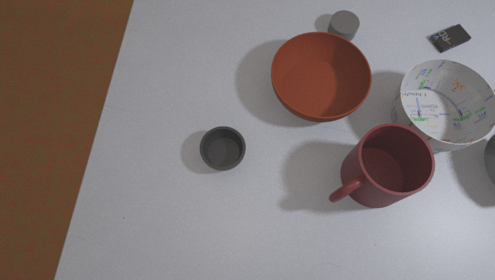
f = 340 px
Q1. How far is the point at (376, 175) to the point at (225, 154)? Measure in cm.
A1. 19.7

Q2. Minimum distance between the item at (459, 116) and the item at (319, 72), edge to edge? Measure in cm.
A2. 3.2

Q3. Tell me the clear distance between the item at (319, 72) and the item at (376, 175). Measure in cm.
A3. 3.7

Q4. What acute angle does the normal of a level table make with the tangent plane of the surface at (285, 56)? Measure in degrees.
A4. 24

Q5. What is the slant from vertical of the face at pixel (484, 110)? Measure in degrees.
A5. 7

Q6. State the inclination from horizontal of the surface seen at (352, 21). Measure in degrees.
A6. 0

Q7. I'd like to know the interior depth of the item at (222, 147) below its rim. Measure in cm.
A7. 1.9

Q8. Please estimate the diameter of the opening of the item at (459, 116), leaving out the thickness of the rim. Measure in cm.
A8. 11.5

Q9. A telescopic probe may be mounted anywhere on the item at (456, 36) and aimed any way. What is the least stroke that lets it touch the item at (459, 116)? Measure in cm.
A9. 6.7

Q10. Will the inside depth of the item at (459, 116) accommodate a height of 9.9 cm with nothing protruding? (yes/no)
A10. No

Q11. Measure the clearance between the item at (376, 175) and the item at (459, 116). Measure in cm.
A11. 1.5

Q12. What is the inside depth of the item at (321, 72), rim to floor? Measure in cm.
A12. 4.0

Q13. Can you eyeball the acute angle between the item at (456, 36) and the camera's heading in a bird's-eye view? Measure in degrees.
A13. 63

